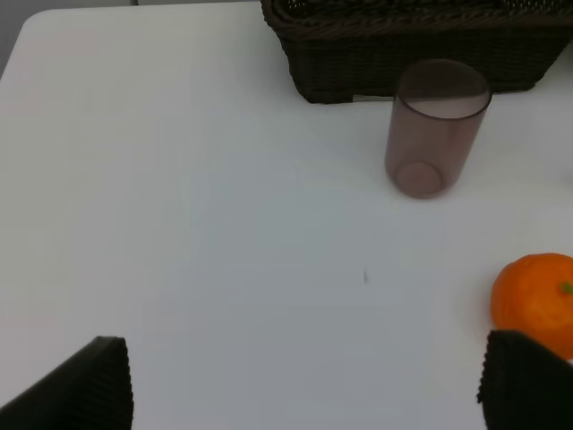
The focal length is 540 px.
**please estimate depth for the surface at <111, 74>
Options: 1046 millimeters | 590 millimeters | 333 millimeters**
590 millimeters

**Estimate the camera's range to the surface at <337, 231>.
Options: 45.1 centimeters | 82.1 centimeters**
45.1 centimeters

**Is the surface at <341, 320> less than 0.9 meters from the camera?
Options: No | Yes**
Yes

